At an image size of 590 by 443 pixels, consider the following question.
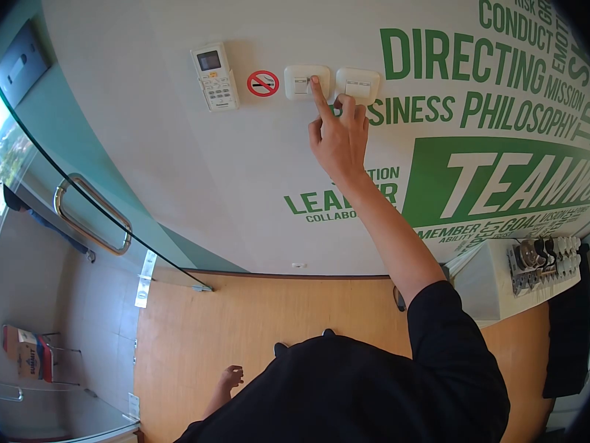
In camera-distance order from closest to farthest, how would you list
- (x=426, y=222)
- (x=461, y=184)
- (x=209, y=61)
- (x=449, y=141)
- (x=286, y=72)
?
(x=209, y=61)
(x=286, y=72)
(x=449, y=141)
(x=461, y=184)
(x=426, y=222)

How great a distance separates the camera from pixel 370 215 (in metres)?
0.38

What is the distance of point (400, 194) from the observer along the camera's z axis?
66.1 cm

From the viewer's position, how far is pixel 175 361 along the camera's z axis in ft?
4.30

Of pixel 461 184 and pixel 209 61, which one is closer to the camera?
pixel 209 61

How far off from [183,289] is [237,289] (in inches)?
17.55

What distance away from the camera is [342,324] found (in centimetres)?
143.7

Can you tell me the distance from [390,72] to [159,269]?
1.97m

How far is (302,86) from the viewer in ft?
1.18

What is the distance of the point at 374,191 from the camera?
0.38m

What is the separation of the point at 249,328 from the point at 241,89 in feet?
4.88

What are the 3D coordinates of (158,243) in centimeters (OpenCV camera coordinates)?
(-60.7, 9.7, 87.7)

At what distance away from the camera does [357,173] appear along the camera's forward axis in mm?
376

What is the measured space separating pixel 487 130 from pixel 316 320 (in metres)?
1.47

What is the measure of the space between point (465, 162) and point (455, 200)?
207 millimetres

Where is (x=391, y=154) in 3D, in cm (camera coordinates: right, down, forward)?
(24.8, -17.0, 52.5)

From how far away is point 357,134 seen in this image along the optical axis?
1.211ft

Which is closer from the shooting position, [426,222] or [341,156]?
[341,156]

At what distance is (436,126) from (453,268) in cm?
118.8

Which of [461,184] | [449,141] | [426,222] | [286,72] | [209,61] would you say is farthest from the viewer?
[426,222]

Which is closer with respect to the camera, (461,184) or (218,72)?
(218,72)

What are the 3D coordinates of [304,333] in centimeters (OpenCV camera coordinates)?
(7.3, 76.7, 142.1)

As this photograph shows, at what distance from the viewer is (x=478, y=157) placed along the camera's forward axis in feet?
1.56
